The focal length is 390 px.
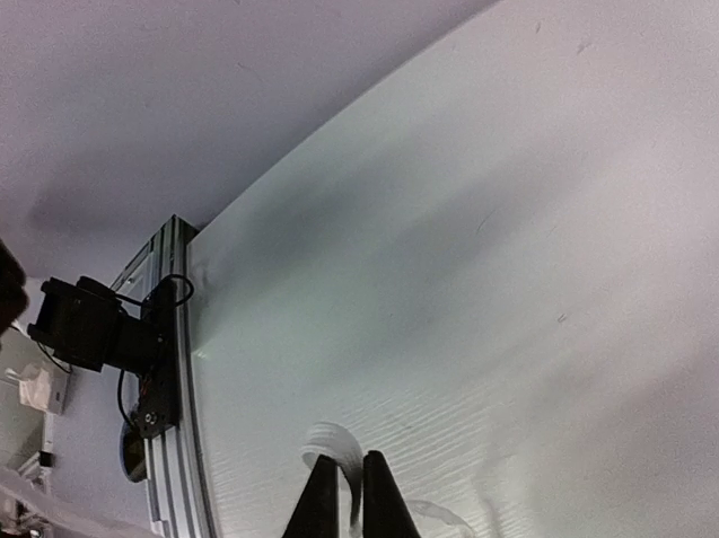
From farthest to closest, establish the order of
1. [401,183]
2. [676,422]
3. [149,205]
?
[149,205]
[401,183]
[676,422]

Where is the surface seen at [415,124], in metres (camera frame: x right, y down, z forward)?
(0.054, -0.138, 0.354)

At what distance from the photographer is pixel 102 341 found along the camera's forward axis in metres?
0.33

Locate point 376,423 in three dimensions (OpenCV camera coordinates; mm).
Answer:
(12, 105, 250)

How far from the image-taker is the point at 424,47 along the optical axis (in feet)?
1.33

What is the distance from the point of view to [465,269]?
0.26 meters

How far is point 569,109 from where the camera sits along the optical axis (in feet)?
0.87

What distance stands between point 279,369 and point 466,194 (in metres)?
0.21

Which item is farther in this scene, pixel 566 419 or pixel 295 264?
pixel 295 264

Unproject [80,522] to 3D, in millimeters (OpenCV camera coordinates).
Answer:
(-416, 382, 391)

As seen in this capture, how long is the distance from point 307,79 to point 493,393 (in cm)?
37.7

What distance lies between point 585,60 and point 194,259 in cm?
49.6

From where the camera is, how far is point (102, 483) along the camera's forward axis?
392 mm

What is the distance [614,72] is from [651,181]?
0.12 metres

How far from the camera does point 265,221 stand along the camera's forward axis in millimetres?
421

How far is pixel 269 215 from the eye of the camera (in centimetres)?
42.0

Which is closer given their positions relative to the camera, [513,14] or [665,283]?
[665,283]

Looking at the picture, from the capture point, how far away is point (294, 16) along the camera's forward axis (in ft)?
1.15

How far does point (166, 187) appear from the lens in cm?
46.5

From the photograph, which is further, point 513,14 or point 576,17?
point 513,14

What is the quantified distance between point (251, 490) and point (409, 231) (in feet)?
0.82

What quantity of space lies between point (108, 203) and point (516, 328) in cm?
51.1

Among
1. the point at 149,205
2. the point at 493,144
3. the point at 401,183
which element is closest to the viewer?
the point at 493,144
